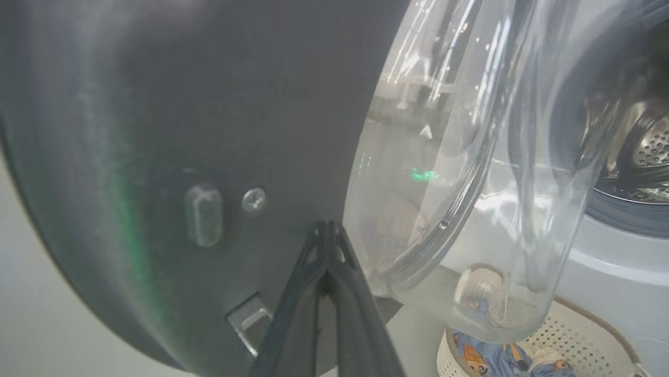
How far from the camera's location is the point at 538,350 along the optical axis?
452mm

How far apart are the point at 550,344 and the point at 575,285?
0.402 feet

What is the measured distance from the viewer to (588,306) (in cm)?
44.3

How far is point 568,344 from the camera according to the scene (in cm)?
44.7

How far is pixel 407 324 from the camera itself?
0.532 meters

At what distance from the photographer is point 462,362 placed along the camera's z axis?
428 mm

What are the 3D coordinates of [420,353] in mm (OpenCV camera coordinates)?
(166, 327, 487)

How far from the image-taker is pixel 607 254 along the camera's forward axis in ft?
1.300

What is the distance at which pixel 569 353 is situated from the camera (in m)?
0.435

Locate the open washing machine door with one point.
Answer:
(157, 105)

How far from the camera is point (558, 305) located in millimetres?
456

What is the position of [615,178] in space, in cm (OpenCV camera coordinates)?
(42.2, -0.6, 36.6)

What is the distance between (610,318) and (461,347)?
0.271 m
